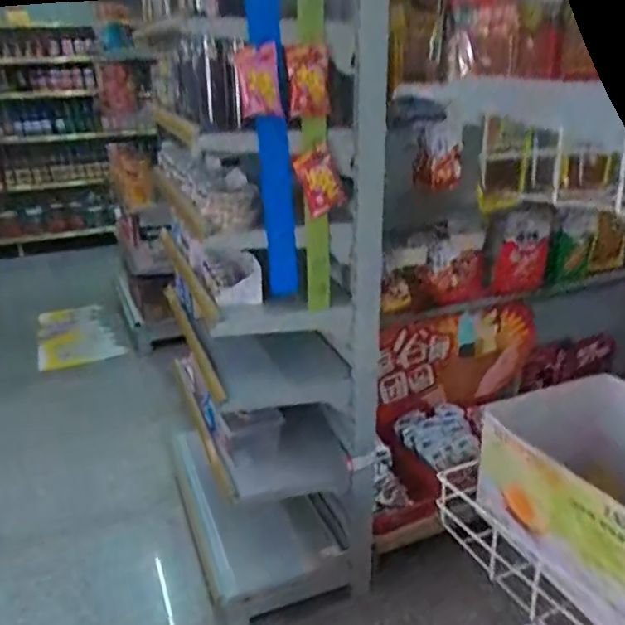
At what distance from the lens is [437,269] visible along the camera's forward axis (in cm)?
157.8

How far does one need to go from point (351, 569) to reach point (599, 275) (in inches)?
50.89

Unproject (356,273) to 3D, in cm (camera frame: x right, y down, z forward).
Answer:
(10.3, -9.1, 139.0)

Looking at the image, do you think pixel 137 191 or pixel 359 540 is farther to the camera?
pixel 137 191

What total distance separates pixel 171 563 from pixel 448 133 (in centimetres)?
155.3

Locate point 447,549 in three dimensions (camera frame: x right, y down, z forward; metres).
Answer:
(0.371, 0.654, 1.652)

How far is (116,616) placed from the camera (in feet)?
5.98

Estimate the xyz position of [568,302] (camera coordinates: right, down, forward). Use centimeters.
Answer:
(90.7, -3.7, 212.9)

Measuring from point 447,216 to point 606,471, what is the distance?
3.758 feet

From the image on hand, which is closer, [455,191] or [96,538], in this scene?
[455,191]

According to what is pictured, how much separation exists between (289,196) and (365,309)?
0.36 meters

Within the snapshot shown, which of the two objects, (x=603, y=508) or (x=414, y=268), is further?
(x=414, y=268)

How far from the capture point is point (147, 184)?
2.32 metres

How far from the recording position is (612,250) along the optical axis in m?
2.02

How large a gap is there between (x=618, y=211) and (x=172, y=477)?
178.4 cm

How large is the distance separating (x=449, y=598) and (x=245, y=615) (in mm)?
556

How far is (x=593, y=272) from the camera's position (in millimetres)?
2062

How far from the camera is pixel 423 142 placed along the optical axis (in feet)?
4.51

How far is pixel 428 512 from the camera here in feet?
5.79

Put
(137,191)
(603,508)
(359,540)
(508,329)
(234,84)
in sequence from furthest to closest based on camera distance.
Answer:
(137,191) → (508,329) → (359,540) → (234,84) → (603,508)

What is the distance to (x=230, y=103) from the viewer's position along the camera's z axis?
1194 mm

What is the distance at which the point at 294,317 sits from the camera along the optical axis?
1.32 meters

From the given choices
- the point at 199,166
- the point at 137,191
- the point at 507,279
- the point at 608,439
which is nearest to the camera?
the point at 608,439
